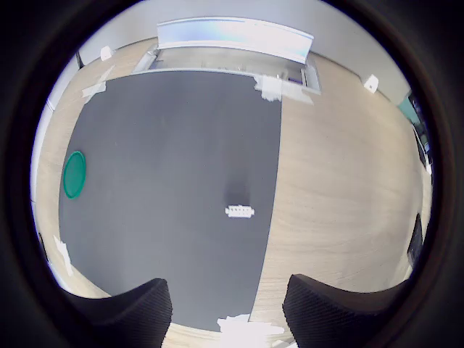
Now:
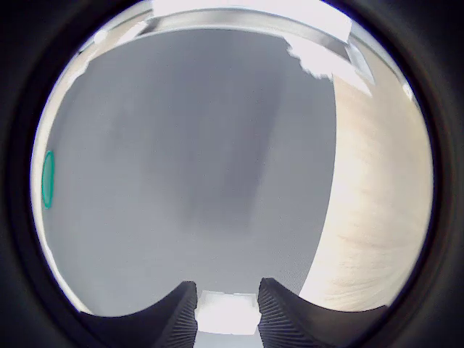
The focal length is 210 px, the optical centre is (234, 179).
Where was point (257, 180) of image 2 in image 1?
[239, 159]
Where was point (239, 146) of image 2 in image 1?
[229, 144]
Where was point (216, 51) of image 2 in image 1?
[212, 91]
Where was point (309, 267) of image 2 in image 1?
[274, 206]
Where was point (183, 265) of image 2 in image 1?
[202, 208]
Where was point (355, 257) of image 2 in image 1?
[307, 203]
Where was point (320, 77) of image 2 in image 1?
[272, 99]
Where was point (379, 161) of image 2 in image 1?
[316, 145]
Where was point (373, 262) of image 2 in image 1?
[326, 210]
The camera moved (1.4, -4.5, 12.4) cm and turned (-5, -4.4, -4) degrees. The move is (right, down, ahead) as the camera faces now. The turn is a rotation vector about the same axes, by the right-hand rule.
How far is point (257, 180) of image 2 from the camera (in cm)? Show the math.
Same point in image 1: (239, 159)
Lens distortion: small
Without the rotation = (239, 159) rotated by (5, 4.4, 4) degrees = (257, 141)
Shift in y = 141 − 180 = -39 px
Pixels from centre = 141 − 179 = -38 px
Depth = (focal length × move down − pixels from centre × move ahead) ÷ shift = (210 × (-4.5) − (-38) × 12.4) ÷ (-39) = (-945 − (-471.2)) ÷ (-39) = -473.8 ÷ (-39) = 12.1 cm
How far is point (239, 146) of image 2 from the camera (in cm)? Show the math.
Same point in image 1: (229, 144)
Lens distortion: small
Without the rotation = (229, 144) rotated by (5, 4.4, 4) degrees = (248, 125)
Shift in y = 125 − 146 = -21 px
Pixels from centre = 125 − 179 = -54 px
Depth = (focal length × move down − pixels from centre × move ahead) ÷ shift = (210 × (-4.5) − (-54) × 12.4) ÷ (-21) = (-945 − (-669.6)) ÷ (-21) = -275.4 ÷ (-21) = 13.1 cm
